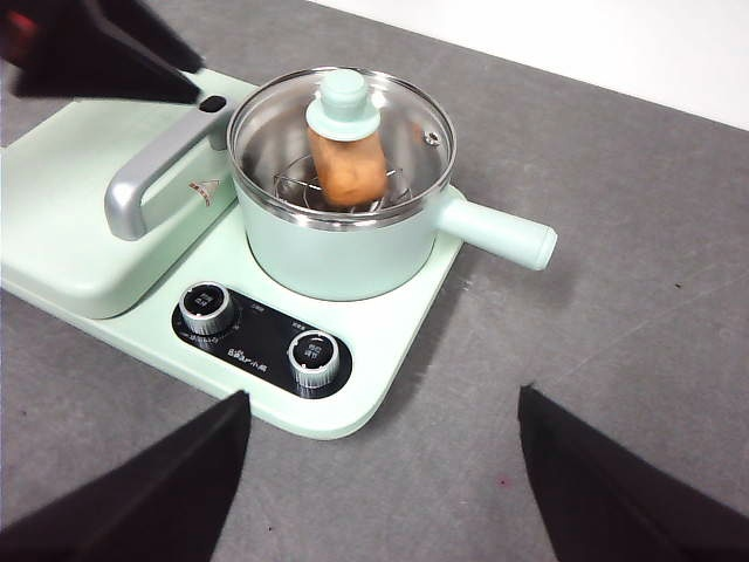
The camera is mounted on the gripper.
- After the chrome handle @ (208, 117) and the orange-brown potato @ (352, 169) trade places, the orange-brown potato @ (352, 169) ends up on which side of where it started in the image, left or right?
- left
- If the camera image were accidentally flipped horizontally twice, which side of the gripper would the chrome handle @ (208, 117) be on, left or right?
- left
